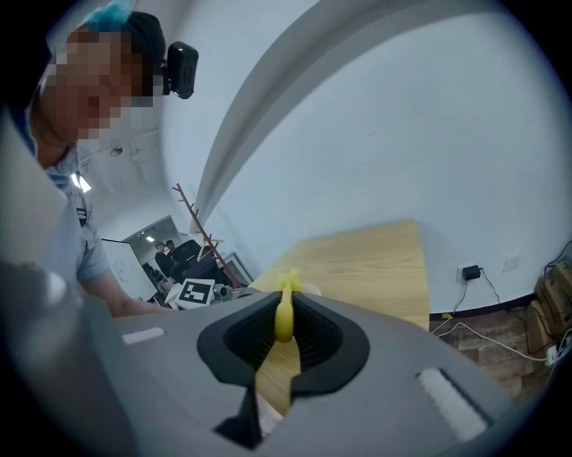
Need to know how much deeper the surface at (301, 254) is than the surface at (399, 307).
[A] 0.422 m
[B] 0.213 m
A
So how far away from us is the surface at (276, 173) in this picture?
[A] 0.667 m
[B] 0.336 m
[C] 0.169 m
A
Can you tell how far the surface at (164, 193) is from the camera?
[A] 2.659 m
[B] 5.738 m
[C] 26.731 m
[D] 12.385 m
A
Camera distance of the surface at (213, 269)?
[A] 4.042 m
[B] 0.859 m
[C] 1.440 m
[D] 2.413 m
C
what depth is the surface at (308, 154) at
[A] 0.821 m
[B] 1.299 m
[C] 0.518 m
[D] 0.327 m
C
